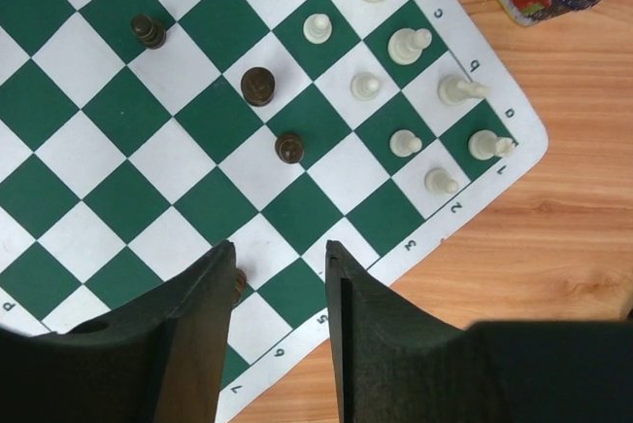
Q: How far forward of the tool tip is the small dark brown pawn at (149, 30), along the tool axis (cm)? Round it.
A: About 12 centimeters.
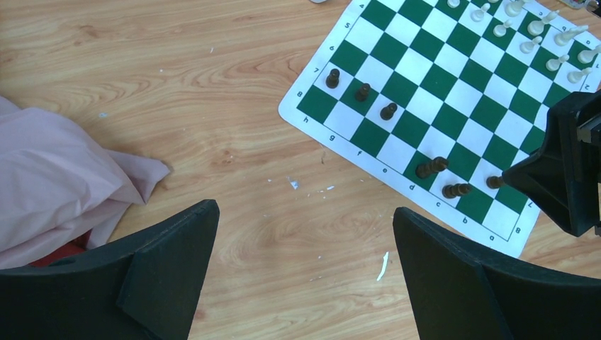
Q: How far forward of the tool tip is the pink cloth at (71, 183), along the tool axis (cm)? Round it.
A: About 6 centimeters.
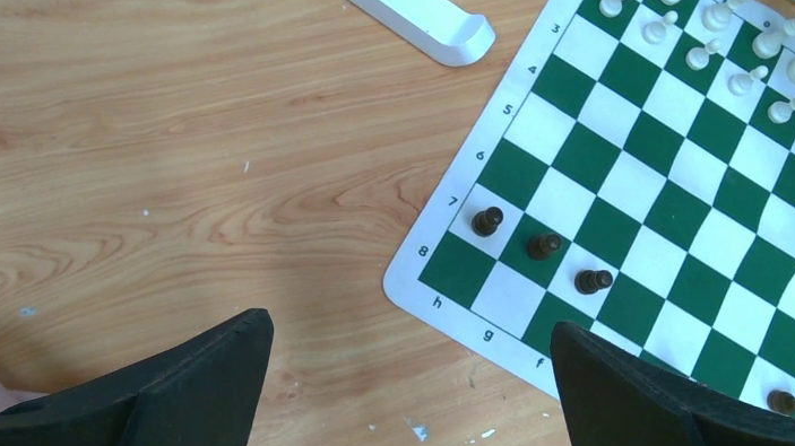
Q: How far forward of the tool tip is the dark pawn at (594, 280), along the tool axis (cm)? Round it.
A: About 10 centimeters.
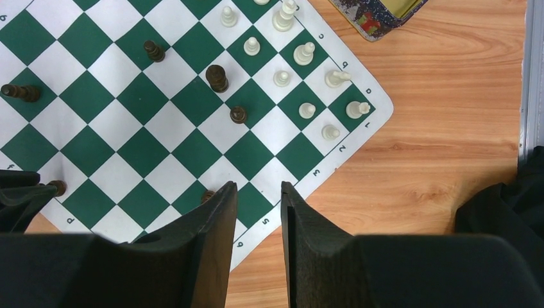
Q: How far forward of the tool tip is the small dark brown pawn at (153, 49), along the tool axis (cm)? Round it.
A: About 15 centimeters.
